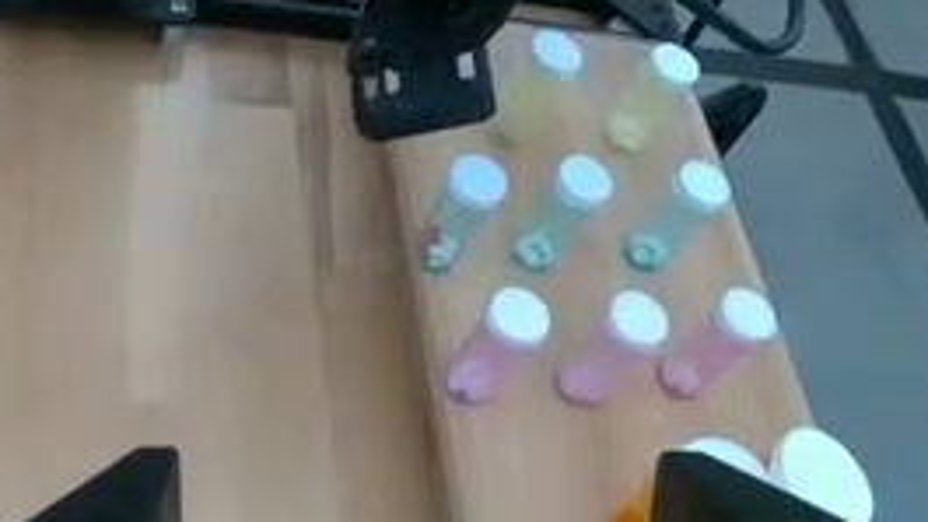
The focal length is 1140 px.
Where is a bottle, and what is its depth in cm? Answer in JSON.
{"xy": [583, 183], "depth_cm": 52.2}
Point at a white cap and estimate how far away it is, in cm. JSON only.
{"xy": [513, 306], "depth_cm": 47.0}
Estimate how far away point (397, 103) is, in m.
0.45
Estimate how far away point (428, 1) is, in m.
0.45
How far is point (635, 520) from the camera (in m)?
0.49
